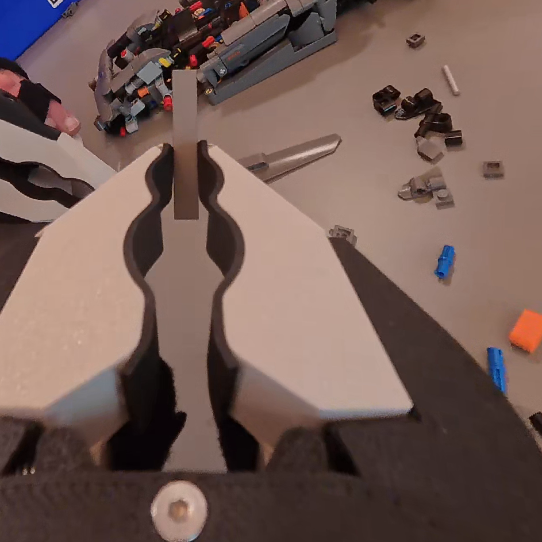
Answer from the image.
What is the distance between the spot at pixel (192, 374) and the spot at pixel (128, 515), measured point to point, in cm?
20.1 cm
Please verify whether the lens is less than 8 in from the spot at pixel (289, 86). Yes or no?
no
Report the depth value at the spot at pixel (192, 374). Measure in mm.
249 mm
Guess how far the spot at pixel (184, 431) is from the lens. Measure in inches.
9.3 in
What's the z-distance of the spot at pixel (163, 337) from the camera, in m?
0.265 m
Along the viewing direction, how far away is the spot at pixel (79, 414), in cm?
6.5 cm
